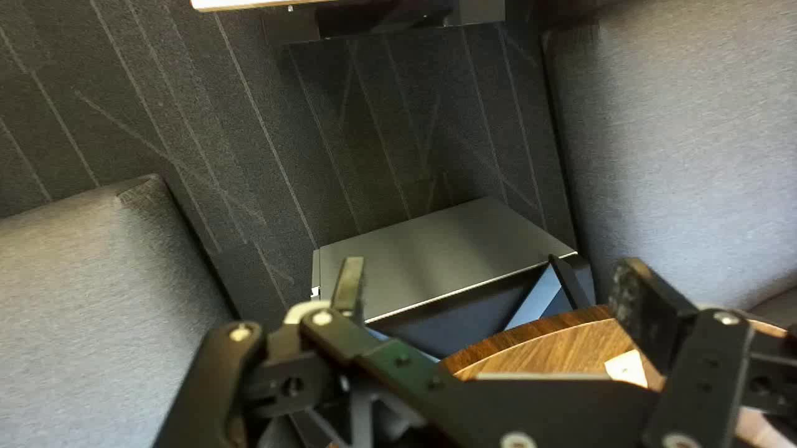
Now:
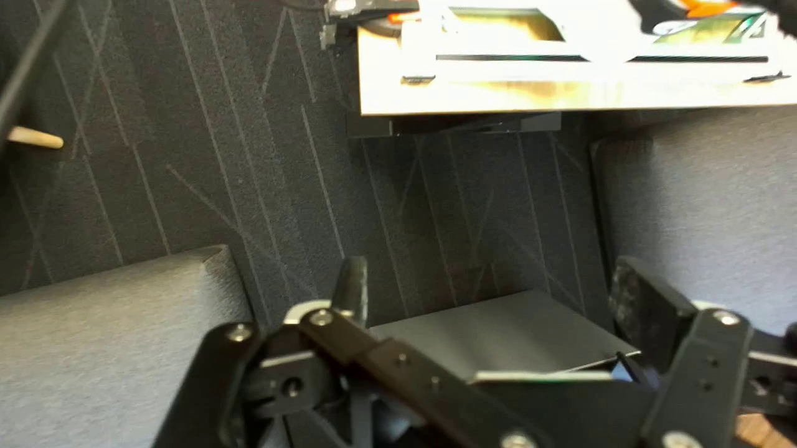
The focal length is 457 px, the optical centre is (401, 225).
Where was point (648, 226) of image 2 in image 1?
[597, 121]
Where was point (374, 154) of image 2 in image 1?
[305, 62]
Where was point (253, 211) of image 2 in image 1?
[181, 136]
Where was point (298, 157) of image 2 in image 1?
[221, 72]
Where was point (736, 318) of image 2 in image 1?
on the gripper
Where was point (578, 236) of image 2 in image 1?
[532, 137]
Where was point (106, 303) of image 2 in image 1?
[19, 246]
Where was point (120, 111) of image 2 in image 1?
[8, 33]
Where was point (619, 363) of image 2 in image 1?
[549, 267]
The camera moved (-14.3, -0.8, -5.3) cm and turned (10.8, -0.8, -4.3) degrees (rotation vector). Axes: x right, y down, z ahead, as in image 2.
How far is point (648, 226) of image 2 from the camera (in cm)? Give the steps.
Same point in image 1: (597, 121)
Lens distortion: small
With the camera's turn undone = (597, 121) rotated by (-10.8, 0.8, 4.3) degrees = (604, 223)
Parallax in x = 604 - 648 = -44 px
Pixels from centre = 604 - 401 = 203 px
Depth = (focal length · move right - pixels from centre · move ahead) / parallax = (457 · (-14.3) - 203 · (-5.3)) / (-44) = (-6535.1 - (-1075.9)) / (-44) = -5459.2 / (-44) = 124.1 cm
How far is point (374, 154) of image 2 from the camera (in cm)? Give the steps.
Same point in image 1: (305, 62)
Lens distortion: small
With the camera's turn undone = (305, 62) rotated by (-10.8, 0.8, 4.3) degrees = (325, 148)
Parallax in x = 325 - 374 = -49 px
Pixels from centre = 325 - 401 = -76 px
Depth = (focal length · move right - pixels from centre · move ahead) / parallax = (457 · (-14.3) - (-76) · (-5.3)) / (-49) = (-6535.1 - 402.8) / (-49) = -6937.9 / (-49) = 141.6 cm
